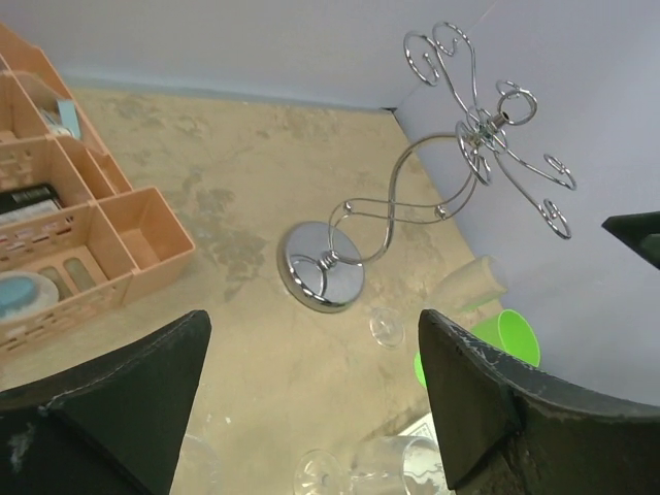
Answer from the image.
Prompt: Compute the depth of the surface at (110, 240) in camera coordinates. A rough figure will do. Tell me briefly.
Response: Somewhere near 0.39 m.

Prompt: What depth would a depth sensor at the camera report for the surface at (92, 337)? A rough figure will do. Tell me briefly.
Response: The depth is 0.41 m.

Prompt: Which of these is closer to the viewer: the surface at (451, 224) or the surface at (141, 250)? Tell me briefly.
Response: It's the surface at (141, 250).

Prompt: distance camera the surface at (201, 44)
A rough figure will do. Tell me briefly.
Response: It's roughly 0.59 m from the lens.

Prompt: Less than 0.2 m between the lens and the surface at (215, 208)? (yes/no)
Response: No.

